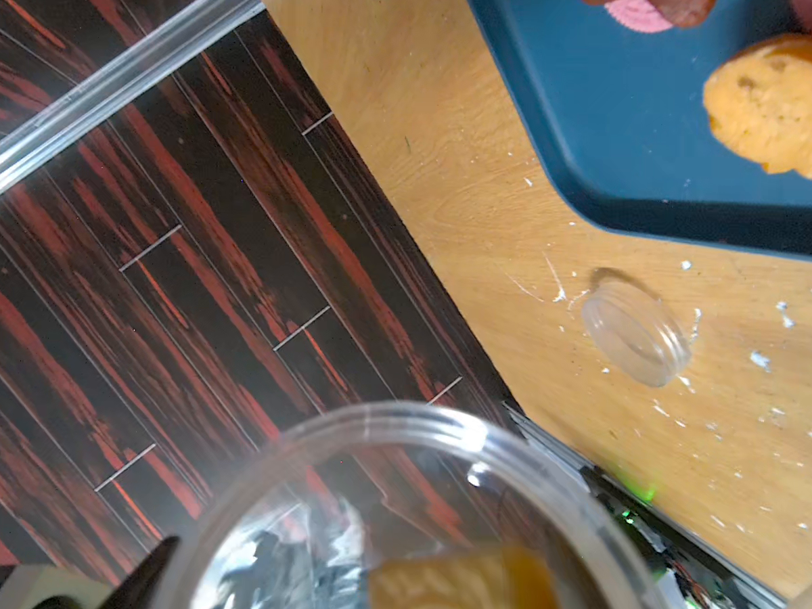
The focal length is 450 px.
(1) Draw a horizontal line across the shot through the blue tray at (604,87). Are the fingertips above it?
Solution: No.
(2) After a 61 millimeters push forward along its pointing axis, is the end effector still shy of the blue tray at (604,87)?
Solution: Yes.
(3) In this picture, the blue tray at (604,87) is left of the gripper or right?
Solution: Right.
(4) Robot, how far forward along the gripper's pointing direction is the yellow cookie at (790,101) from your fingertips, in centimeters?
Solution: 6.9 centimeters.
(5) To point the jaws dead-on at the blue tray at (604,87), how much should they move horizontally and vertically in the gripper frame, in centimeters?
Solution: Right 10.3 centimeters, up 7.7 centimeters.
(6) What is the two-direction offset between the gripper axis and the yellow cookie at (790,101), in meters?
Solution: Right 0.114 meters, up 0.078 meters.
